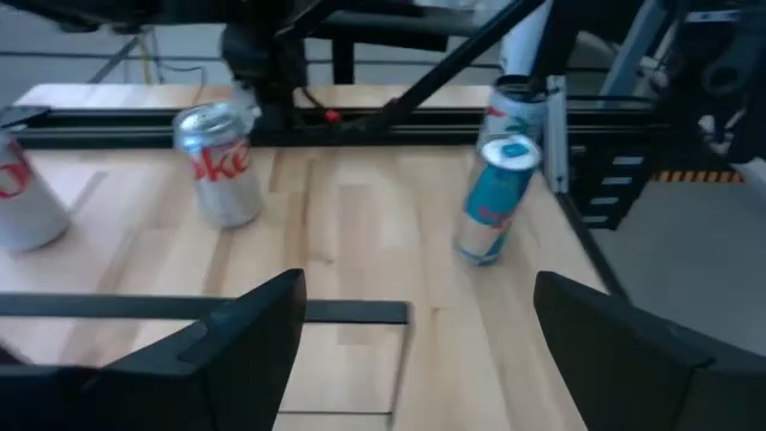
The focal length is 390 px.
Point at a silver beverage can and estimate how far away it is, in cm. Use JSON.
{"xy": [211, 138], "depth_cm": 35.1}
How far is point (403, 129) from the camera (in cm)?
54.9
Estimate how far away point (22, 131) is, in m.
0.508
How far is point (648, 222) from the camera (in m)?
1.588
